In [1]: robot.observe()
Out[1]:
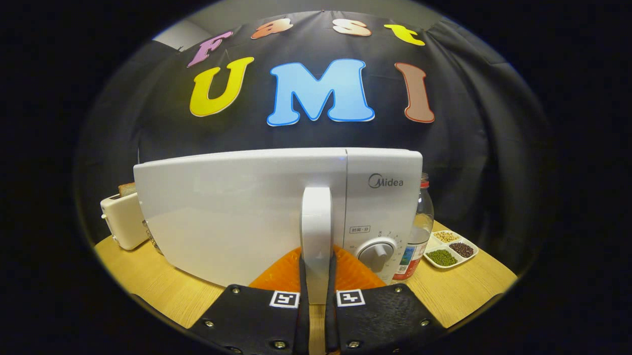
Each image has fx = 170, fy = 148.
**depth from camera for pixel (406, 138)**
47.1cm.

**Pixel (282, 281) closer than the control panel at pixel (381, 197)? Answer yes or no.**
Yes.

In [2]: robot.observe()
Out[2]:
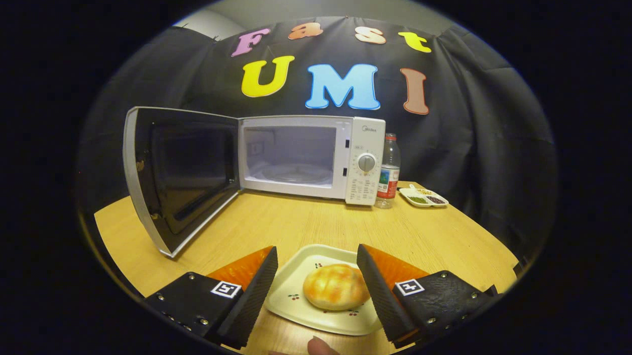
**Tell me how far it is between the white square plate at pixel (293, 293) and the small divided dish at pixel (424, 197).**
48.7cm.

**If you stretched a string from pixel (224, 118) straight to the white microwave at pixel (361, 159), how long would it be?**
33.0cm.

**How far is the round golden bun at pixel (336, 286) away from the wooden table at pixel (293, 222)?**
21.7cm.

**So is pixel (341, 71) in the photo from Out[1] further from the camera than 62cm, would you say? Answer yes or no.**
No.

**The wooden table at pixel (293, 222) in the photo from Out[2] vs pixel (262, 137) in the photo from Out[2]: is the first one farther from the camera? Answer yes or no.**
No.

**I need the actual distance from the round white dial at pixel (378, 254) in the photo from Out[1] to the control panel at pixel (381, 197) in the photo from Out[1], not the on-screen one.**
5.9cm.

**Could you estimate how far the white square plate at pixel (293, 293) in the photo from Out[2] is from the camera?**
14.6cm.

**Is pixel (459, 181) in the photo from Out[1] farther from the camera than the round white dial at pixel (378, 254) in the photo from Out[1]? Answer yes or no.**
Yes.

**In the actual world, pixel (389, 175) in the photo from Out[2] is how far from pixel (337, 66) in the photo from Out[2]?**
65.5cm.

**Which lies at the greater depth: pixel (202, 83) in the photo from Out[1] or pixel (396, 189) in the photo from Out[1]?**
Pixel (202, 83) in the photo from Out[1].

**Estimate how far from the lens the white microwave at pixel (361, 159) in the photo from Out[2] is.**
36.5cm.

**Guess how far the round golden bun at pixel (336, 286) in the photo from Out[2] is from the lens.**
11.5cm.

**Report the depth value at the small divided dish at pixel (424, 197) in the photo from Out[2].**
44.5cm.

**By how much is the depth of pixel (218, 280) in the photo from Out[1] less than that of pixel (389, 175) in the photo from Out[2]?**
23.2cm.

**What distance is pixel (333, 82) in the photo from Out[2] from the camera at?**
63.9cm.

